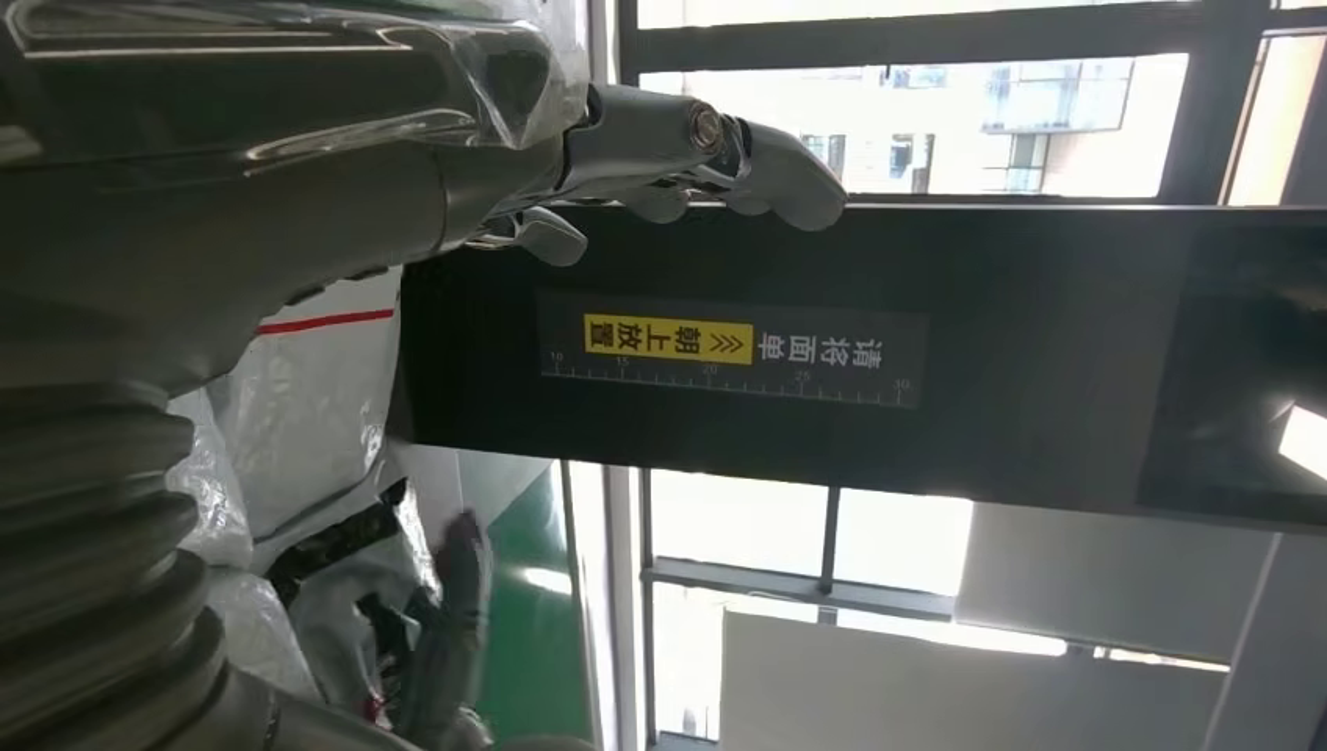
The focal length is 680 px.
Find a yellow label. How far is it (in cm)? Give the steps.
Position in the image: (620, 335)
Endpoints: (584, 334), (753, 344)
Apparent size = √((753 - 584)² + (344 - 334)²) = 169 px
Real size ≈ 8.8 cm
Depth = focal length × real size / apparent size = 680 × 8.8 / 169 = 35.4 cm
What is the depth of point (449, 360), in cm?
38.1
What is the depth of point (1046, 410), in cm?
32.0
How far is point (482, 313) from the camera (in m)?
0.368
